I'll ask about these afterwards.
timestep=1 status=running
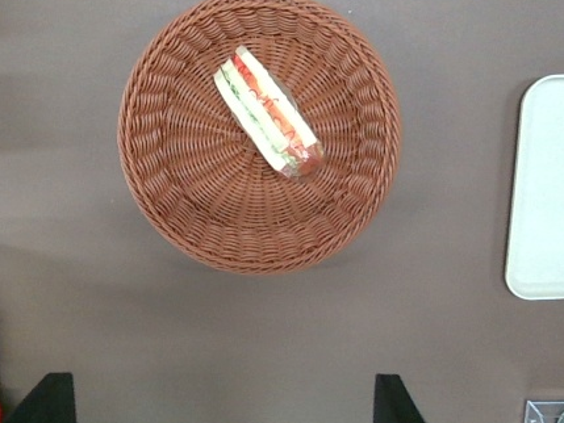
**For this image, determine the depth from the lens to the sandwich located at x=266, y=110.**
0.479 meters

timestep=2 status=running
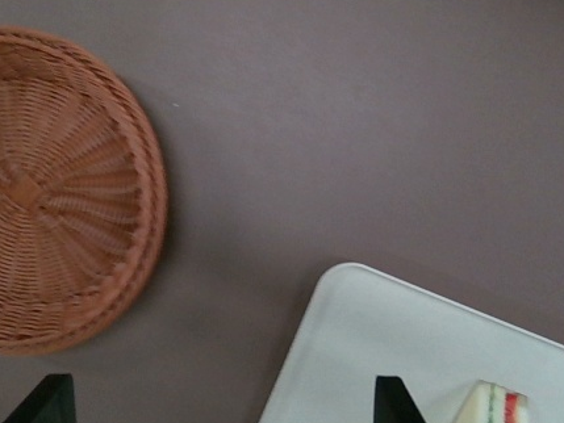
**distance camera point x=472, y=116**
0.475 meters

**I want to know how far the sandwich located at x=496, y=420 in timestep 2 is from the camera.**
0.464 meters

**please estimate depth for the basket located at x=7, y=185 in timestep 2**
0.486 meters

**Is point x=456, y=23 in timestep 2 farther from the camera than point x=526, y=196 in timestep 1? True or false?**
False

